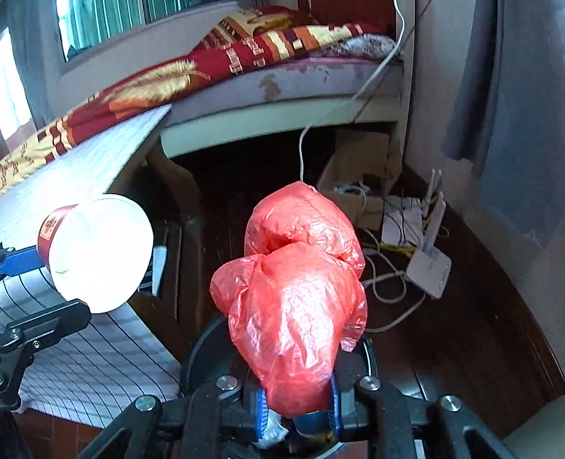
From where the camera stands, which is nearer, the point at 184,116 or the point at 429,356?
the point at 429,356

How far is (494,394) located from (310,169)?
1.004m

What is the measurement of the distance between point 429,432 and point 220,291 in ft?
0.297

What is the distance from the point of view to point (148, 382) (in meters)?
0.384

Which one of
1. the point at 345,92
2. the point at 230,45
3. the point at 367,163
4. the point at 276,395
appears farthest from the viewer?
the point at 367,163

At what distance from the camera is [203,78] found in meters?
0.616

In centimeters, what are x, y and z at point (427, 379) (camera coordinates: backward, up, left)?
(-43.7, -30.6, -30.4)

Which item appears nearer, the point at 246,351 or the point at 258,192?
the point at 246,351

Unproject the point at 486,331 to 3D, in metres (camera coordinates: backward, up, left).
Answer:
(-0.483, -0.235, -0.503)

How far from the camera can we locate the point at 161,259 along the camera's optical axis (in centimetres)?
68.1

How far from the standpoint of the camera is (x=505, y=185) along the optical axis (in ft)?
1.050

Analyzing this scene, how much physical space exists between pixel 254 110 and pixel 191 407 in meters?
0.779

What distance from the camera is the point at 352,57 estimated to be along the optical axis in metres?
0.670

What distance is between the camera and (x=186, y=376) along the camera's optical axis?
28.6cm

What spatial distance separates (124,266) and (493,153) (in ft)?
1.692

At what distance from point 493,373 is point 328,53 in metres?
0.940

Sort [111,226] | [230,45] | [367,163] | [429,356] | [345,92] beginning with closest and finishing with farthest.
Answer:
[111,226] < [429,356] < [230,45] < [345,92] < [367,163]

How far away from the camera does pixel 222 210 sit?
0.966m

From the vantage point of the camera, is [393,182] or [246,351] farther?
[393,182]

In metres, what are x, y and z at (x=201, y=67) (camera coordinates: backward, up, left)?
(-0.612, 0.445, 0.221)

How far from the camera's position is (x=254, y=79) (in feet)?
2.174

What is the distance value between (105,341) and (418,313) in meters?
0.640

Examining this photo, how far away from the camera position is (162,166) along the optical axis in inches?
25.62
